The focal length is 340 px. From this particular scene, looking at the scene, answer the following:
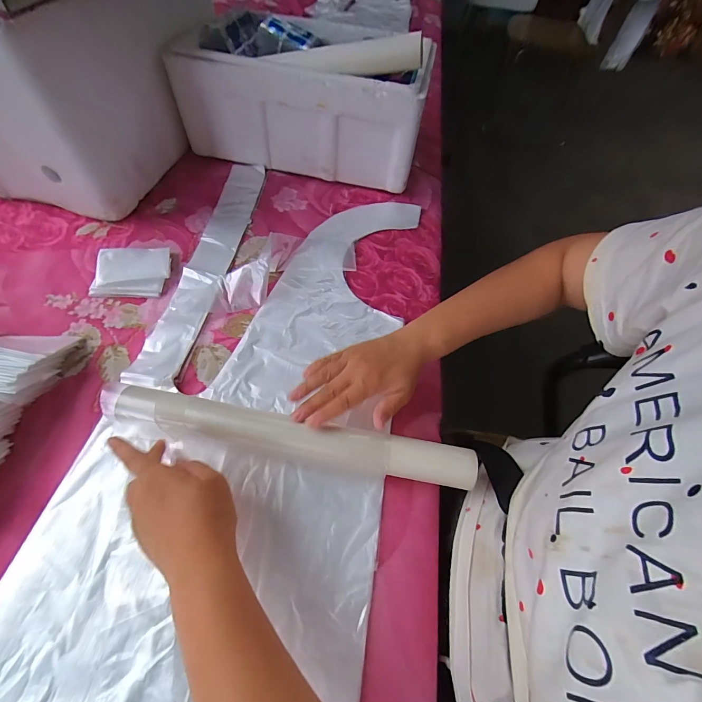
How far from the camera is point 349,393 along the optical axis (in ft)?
1.070

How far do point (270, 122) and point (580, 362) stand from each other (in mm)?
571

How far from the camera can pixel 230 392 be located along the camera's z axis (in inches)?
15.27

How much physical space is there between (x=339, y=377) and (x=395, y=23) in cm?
149.4

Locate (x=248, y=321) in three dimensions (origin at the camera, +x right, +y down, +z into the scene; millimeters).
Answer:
(-134, -39, 441)

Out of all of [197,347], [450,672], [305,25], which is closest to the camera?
[450,672]

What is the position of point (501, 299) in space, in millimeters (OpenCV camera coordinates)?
(162, -55, 363)

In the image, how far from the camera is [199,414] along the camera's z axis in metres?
0.341

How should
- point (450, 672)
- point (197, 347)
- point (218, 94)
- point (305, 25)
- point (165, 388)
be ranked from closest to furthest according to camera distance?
point (450, 672), point (165, 388), point (197, 347), point (218, 94), point (305, 25)

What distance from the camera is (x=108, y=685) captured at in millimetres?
255

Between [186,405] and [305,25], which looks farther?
[305,25]

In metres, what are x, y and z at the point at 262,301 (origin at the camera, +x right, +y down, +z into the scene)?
(-0.118, -0.066, 0.451)

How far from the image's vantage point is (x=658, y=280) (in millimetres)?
246

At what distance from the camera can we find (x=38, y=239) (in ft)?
1.577

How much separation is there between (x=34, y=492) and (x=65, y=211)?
16.24 inches

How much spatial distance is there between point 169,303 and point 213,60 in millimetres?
354

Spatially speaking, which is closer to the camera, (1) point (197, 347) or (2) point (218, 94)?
(1) point (197, 347)

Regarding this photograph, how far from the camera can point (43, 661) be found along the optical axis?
0.851ft

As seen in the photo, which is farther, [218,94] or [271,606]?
[218,94]

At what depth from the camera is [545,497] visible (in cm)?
23.6

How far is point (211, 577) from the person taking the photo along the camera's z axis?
226 millimetres

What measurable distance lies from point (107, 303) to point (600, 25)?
8.518ft

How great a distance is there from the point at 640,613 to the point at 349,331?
0.346 metres
